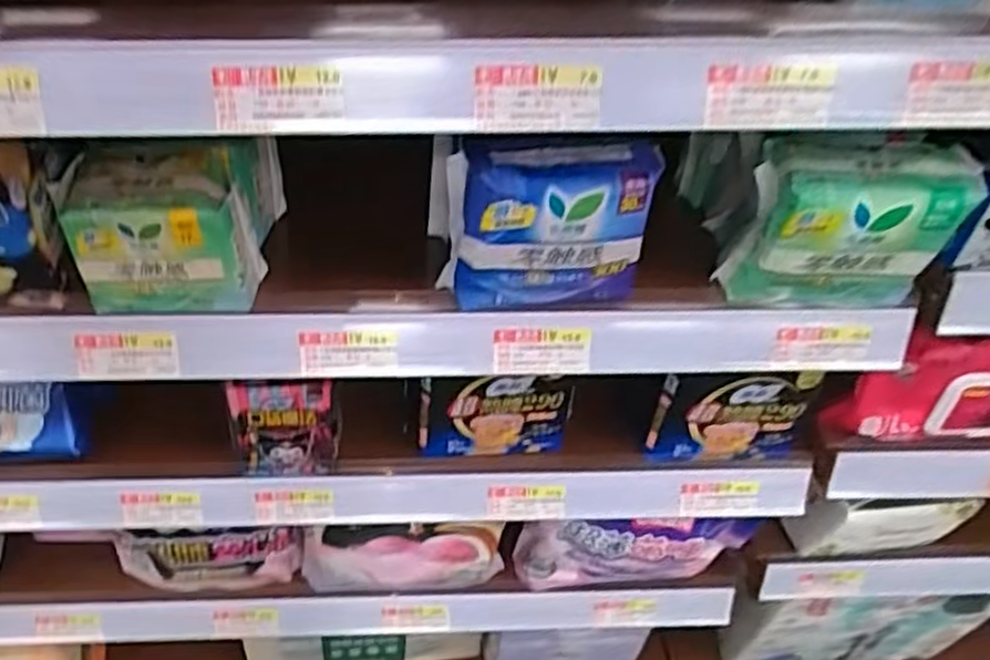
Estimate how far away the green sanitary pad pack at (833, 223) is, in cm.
49.7
